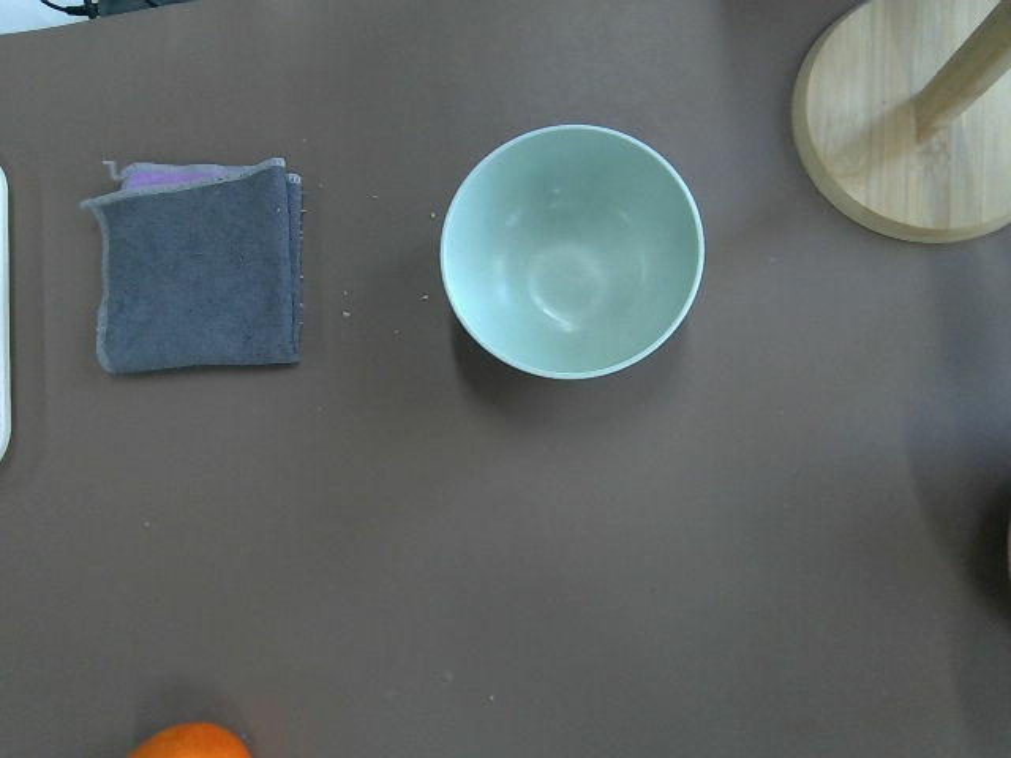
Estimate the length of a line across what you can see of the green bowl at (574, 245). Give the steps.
True size ≈ 13.4 cm
Edge pixels: (441, 251), (703, 251)
Size in the image = 703 - 441 = 262 px
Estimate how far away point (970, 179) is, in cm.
39.9
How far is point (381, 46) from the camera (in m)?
0.460
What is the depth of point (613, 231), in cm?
41.5
